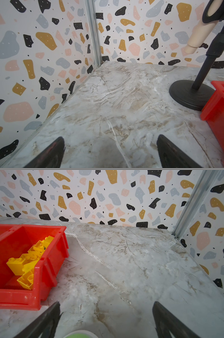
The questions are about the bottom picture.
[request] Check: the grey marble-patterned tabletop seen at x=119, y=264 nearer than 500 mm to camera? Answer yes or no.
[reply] yes
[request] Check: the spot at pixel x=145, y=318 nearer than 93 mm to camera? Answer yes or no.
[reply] no
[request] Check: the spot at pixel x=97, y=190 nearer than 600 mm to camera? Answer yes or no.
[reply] yes
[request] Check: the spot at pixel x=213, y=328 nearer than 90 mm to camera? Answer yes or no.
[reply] no
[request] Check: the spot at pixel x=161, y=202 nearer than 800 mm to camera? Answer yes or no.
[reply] yes
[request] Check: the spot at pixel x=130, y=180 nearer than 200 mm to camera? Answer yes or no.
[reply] no
